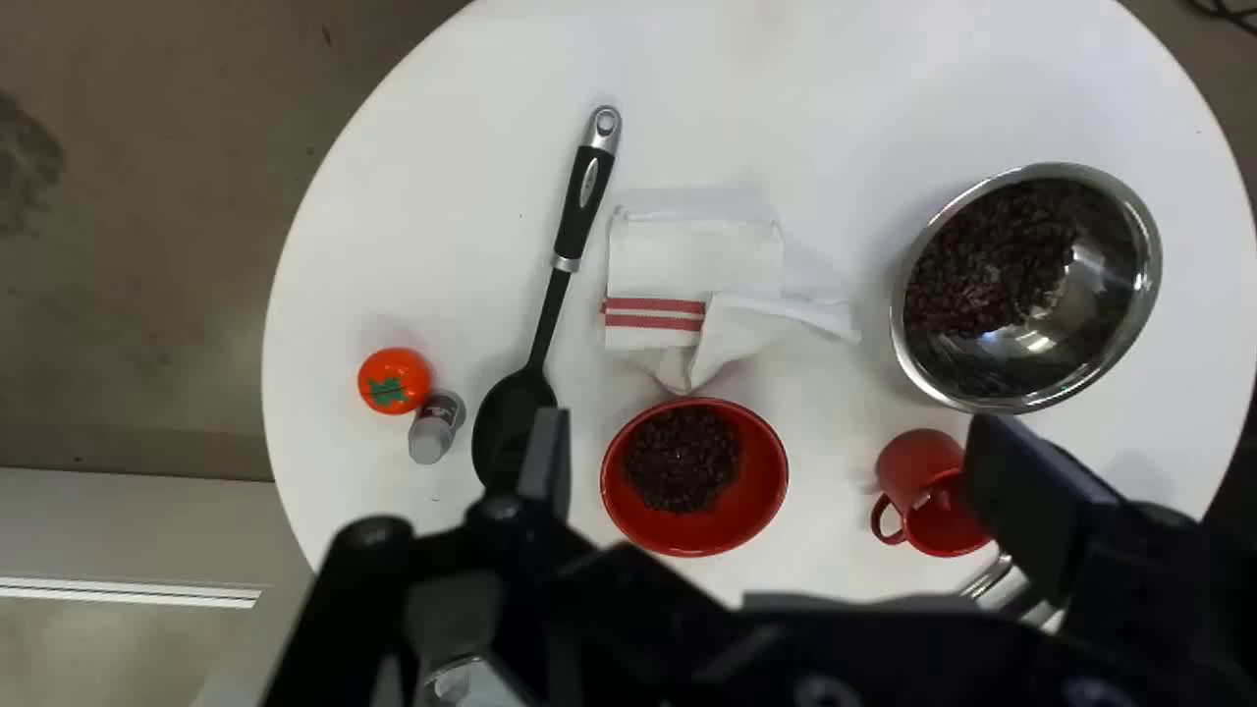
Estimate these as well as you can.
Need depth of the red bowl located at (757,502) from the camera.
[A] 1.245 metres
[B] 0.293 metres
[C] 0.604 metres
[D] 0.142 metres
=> C
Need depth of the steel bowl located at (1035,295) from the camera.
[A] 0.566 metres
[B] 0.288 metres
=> A
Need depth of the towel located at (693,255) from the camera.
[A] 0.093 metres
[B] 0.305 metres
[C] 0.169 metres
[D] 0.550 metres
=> D
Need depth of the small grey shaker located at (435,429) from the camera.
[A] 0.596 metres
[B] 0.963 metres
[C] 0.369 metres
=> A
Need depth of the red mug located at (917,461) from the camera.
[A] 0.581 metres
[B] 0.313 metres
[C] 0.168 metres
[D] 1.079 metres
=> A
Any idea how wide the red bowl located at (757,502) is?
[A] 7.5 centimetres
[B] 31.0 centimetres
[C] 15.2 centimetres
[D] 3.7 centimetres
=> C
